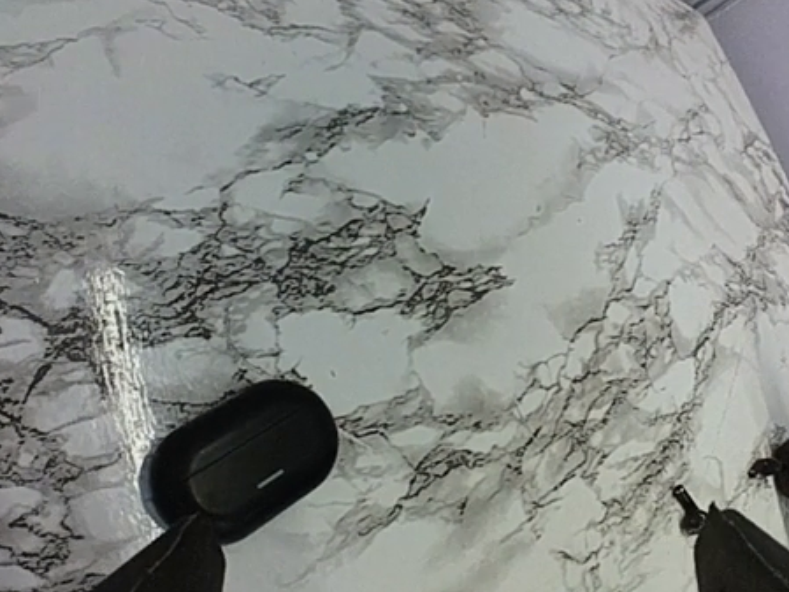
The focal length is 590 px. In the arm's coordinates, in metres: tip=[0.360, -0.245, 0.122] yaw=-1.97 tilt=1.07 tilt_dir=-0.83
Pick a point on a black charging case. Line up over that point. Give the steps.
Black charging case: at (245, 459)
Spot straight below the gripper: (254, 540)
Offset right in the image ≈ -0.012 m
Offset up in the image ≈ 0.025 m
Image right, in the arm's axes = (cos(yaw), sin(yaw)) = (cos(-1.97), sin(-1.97)) = (-0.389, -0.921)
Image up, in the arm's axes = (-sin(yaw), cos(yaw)) = (0.921, -0.389)
Move = offset right × image right + offset up × image up = -0.012 × (-0.389, -0.921) + 0.025 × (0.921, -0.389) = (0.028, 0.001) m
Goal = tip + move = (0.360, -0.245) + (0.028, 0.001) = (0.388, -0.244) m
Length of the move = √(0.028² + 0.001²) = 0.028 m
Already lined up (within 0.02 m)? 0.028 ≥ 0.02, so no
